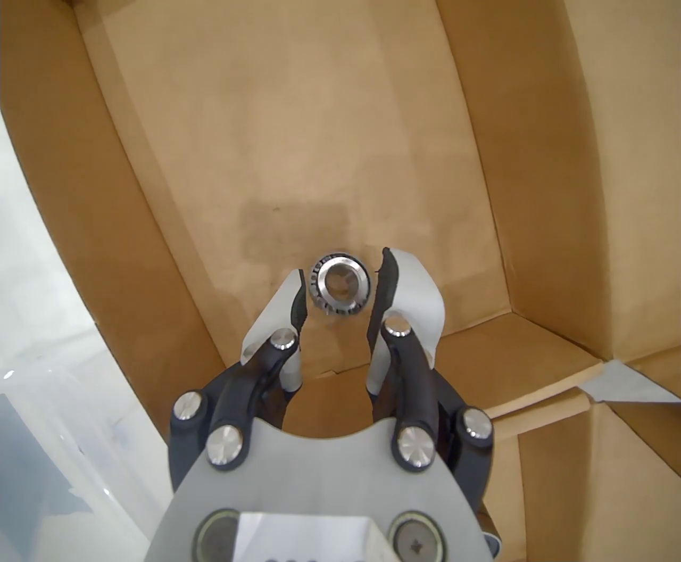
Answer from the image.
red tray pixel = no red tray in view
